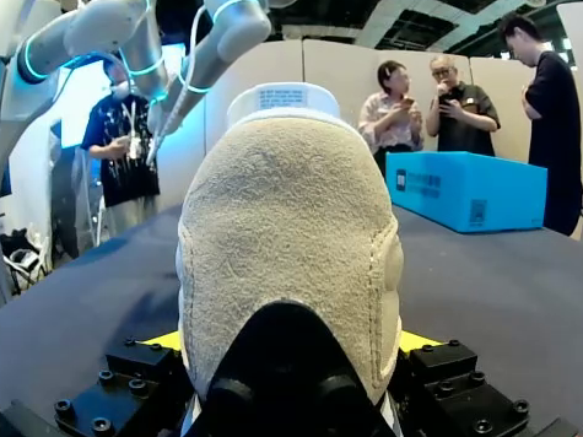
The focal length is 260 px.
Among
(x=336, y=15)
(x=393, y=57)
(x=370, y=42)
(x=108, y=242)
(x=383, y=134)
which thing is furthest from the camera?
(x=370, y=42)

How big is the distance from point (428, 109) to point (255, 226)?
7.111 feet

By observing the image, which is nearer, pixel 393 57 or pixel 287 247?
pixel 287 247

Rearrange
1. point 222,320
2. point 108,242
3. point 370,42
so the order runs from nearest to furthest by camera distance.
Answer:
point 222,320
point 108,242
point 370,42

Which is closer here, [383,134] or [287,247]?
[287,247]

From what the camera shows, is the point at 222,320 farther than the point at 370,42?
No

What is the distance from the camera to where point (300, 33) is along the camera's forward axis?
12.587 ft

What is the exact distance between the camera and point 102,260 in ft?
0.966

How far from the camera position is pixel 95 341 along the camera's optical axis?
0.134 m

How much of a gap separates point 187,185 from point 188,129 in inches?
18.53

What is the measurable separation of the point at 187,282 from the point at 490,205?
50.0cm

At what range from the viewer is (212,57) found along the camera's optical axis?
45.0cm

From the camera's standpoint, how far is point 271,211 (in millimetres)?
64

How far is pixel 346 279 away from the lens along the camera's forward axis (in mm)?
62

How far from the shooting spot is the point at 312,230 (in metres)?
0.064

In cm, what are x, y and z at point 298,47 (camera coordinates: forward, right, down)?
(171.9, 5.5, -135.8)

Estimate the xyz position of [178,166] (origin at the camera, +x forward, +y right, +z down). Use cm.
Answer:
(196.7, -93.1, -44.1)

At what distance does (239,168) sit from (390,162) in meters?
0.687

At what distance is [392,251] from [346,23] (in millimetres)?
5187

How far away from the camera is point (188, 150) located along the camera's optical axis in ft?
6.390

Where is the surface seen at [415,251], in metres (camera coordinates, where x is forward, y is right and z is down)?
(0.313, 0.164, 0.041)

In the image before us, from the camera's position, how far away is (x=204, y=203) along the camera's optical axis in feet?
0.227

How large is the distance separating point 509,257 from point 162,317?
1.370 ft
